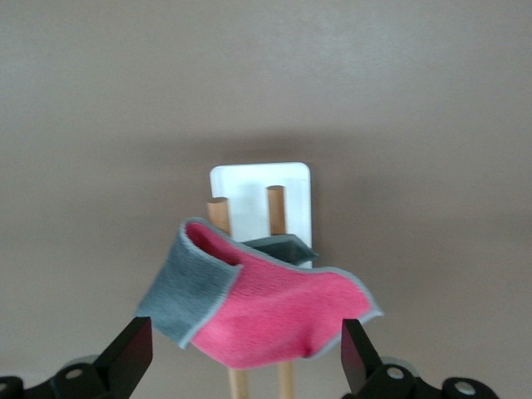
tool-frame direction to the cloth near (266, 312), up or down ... down
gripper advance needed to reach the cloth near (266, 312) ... 81 mm
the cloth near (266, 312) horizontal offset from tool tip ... 8 mm to the right
